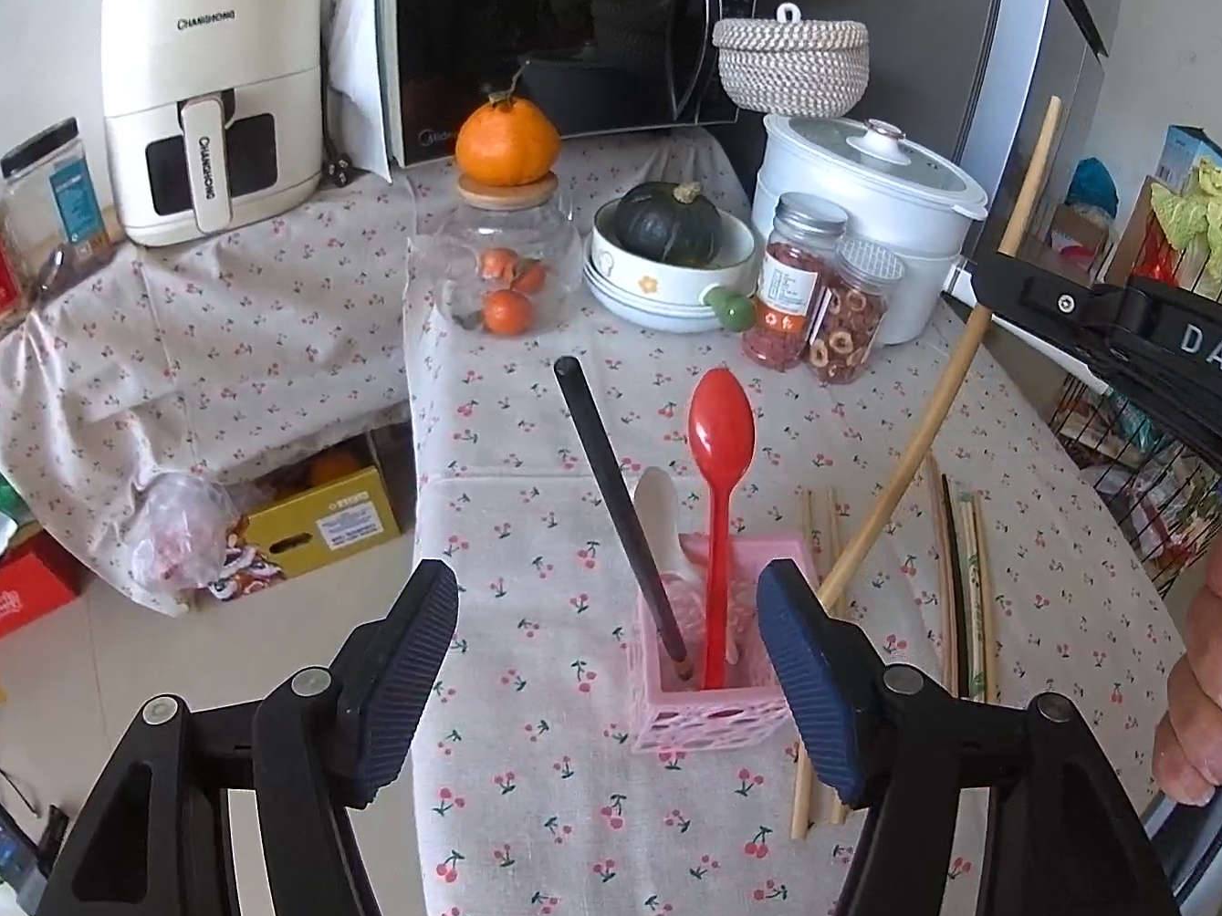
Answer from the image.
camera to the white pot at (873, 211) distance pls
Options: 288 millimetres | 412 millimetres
412 millimetres
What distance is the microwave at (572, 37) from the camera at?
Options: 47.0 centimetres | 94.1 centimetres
47.0 centimetres
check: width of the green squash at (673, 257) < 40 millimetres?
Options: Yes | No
No
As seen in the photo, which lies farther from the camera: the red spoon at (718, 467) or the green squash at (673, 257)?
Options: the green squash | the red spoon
the green squash
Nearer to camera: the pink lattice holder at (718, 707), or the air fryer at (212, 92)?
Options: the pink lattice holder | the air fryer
the pink lattice holder
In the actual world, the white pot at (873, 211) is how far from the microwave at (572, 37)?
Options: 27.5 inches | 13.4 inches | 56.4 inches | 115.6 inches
13.4 inches
